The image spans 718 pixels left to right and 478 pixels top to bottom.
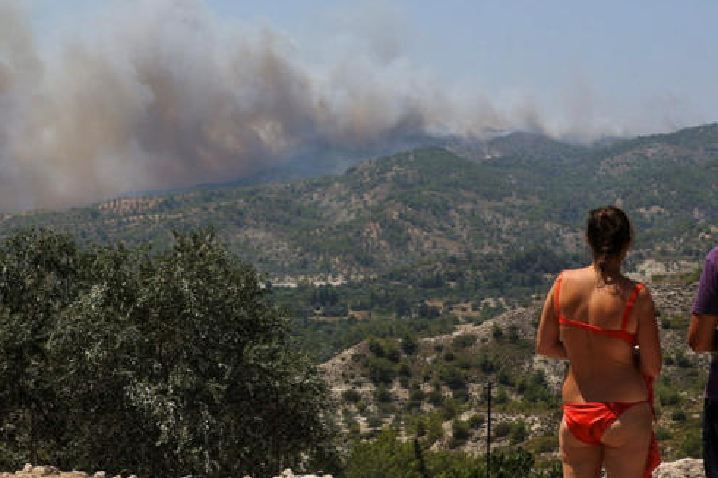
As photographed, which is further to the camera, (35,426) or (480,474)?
(35,426)

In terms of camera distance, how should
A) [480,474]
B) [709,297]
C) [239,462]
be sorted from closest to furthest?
[709,297]
[480,474]
[239,462]

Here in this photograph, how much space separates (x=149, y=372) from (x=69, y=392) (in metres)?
2.44

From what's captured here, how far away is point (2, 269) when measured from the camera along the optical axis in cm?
3140

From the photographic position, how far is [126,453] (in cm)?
2786

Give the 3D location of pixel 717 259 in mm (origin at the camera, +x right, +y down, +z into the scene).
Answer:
(2115, 124, 6030)

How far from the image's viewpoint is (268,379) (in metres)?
27.6

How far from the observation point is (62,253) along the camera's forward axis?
32.2 meters

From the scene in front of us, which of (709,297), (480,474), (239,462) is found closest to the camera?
(709,297)

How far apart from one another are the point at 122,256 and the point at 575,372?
25839 mm

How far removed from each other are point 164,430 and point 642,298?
21249 mm

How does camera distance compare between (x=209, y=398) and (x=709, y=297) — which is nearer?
(x=709, y=297)

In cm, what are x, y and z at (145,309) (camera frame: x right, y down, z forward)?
(-596, 197, 2826)

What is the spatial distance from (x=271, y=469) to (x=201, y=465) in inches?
102

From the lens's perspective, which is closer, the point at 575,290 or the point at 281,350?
the point at 575,290

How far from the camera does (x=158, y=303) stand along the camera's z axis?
28054mm

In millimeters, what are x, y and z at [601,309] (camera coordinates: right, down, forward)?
(1445, 421, 6064)

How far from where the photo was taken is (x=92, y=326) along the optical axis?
27282mm

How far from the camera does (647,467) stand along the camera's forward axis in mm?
6254

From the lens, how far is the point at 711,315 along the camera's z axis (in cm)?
603

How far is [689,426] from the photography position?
78040 mm

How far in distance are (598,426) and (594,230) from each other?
1.20 m

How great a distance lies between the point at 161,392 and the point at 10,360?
245 inches
